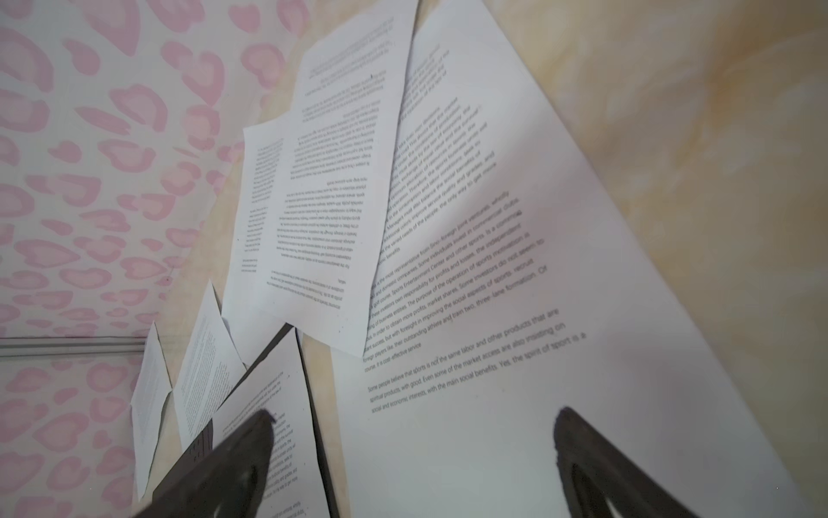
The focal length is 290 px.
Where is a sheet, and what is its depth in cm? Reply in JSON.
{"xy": [527, 314], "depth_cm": 14.3}
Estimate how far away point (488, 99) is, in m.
0.177
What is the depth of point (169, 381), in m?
0.530
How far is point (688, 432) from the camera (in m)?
0.101
